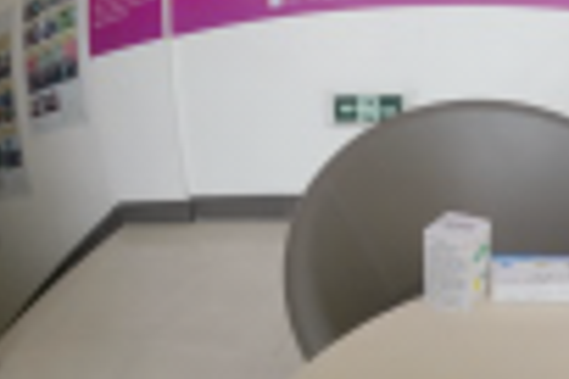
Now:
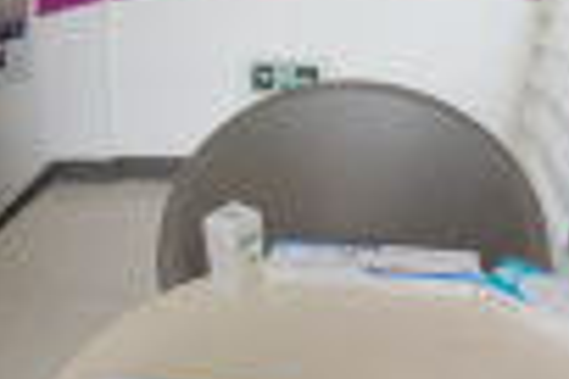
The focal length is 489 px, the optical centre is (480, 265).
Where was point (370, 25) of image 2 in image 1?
[453, 50]
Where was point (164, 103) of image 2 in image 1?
[241, 140]
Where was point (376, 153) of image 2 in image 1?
[508, 172]
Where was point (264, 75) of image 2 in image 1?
[346, 107]
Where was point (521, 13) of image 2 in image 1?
out of view
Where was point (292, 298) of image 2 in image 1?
[532, 314]
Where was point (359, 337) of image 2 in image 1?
out of view
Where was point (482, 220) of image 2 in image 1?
out of view
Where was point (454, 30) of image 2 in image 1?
[538, 51]
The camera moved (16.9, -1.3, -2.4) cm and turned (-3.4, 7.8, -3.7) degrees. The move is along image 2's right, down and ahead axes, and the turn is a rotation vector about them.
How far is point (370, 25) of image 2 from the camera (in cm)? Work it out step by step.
Match in image 1: (453, 50)
Lens distortion: too large to triangulate
Estimated depth ≈ 198.3 cm
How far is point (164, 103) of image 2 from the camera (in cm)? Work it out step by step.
Match in image 1: (241, 140)
Lens distortion: too large to triangulate
Estimated depth ≈ 205.3 cm
